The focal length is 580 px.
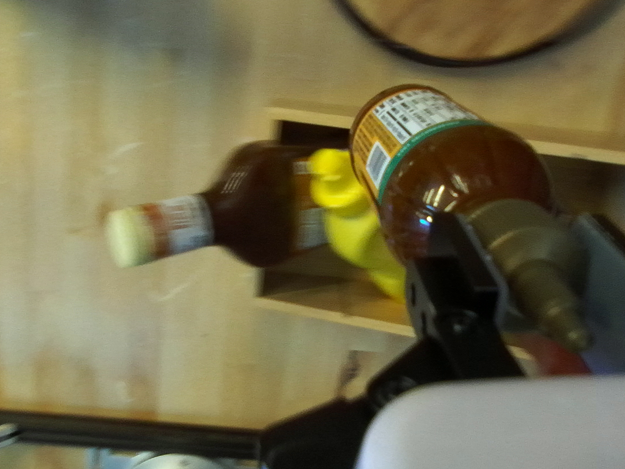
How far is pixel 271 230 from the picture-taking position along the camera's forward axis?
14.77 inches

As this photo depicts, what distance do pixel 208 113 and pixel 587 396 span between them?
0.40 metres

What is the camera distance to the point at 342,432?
10.6cm

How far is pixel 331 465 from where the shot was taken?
99mm

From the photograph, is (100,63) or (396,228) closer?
(396,228)

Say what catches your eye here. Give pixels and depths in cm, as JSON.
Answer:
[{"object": "sauce bottle", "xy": [435, 166], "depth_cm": 17.9}, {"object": "yellow bottle", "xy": [357, 226], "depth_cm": 37.3}, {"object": "brown bottle", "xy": [255, 204], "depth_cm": 36.3}]

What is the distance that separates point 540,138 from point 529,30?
0.09 meters

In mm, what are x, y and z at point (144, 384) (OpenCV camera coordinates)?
(-154, 137, 521)

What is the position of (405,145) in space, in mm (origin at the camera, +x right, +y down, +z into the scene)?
(31, -29, 193)

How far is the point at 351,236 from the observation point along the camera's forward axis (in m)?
0.38

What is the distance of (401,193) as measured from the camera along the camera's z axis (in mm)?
185

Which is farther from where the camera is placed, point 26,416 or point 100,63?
point 26,416

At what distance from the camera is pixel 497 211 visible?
0.15 metres

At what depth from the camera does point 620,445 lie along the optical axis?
3.08 inches

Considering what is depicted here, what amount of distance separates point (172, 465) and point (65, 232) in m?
0.23

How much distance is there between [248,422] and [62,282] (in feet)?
0.69

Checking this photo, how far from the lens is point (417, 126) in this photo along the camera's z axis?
0.20 metres

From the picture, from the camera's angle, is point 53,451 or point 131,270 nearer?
point 131,270
